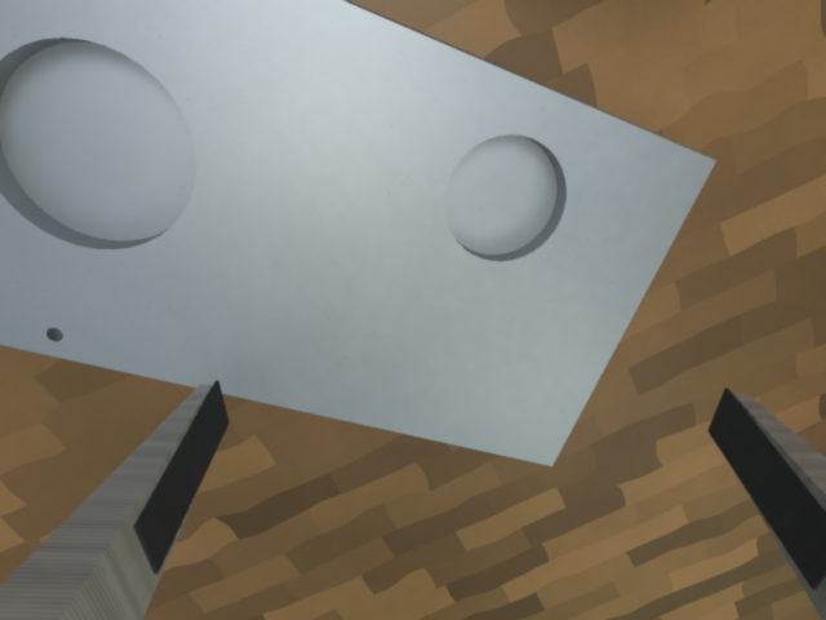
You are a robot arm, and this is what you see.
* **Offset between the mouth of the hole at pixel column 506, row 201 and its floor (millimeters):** 7
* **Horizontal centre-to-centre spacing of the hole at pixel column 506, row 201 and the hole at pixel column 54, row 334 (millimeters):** 127
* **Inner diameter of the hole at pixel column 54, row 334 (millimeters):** 4
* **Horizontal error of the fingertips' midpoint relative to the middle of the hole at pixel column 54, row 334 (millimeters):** 103
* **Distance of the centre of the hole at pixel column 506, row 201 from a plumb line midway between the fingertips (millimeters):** 41
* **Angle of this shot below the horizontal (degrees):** 66
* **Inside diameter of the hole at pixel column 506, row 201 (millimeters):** 34
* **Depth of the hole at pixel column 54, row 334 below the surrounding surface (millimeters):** 5
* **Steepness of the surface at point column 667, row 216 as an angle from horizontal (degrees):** 0
